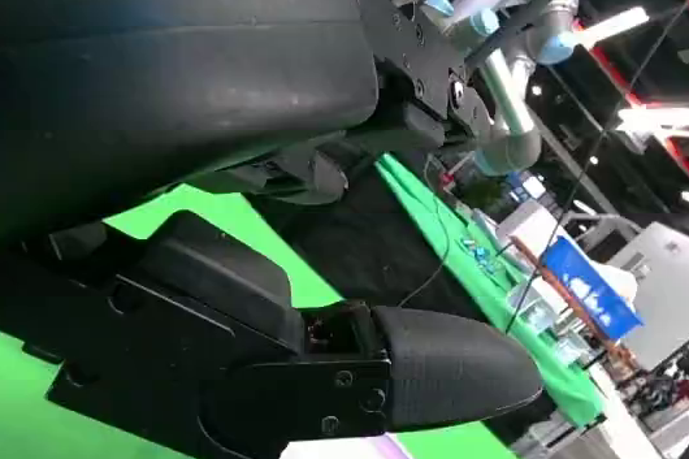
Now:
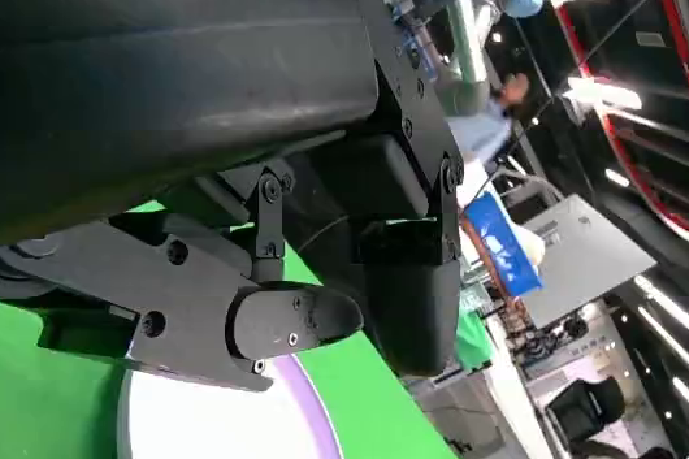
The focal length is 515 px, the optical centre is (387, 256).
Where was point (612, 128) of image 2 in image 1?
[678, 149]
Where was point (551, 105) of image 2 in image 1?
[606, 141]
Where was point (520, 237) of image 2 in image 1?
[606, 275]
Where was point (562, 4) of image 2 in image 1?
[594, 44]
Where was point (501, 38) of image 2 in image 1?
[540, 90]
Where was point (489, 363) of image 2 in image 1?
[602, 417]
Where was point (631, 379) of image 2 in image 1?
out of view
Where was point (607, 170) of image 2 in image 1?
[684, 193]
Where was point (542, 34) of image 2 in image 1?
[581, 76]
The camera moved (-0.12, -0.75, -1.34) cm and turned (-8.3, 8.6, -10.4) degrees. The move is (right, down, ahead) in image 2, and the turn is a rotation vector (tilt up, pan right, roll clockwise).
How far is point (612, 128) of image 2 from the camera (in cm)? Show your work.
In image 1: (678, 149)
Lens distortion: small
Without the rotation = (678, 149) rotated by (8.3, -8.6, 10.4) degrees = (611, 126)
Disparity in y = 126 - 128 = -2 px, too small to triangulate
Depth ~ 590.6 cm
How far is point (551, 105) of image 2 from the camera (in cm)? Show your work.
In image 1: (606, 141)
Lens distortion: small
Without the rotation = (606, 141) rotated by (8.3, -8.6, 10.4) degrees = (549, 103)
Disparity in x = 549 - 551 = -2 px, too small to triangulate
Depth ~ 618.6 cm
